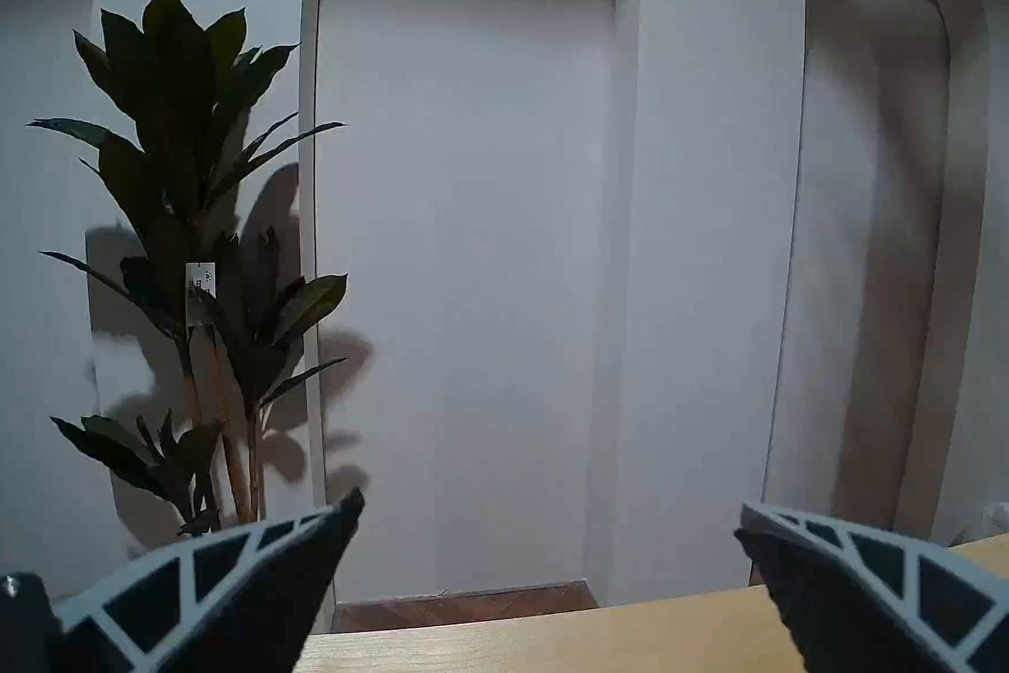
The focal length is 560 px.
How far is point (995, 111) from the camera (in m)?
1.706
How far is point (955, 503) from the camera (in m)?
1.991
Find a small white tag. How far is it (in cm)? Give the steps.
Position in the image: (199, 271)
Endpoints: (200, 262), (200, 325)
Apparent size = 325 - 262 = 63 px
Actual size ~ 12.5 cm
Distance from the camera = focal length * actual size / apparent size = 560 * 12.5 / 63 = 111.1 cm
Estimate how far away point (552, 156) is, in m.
1.558
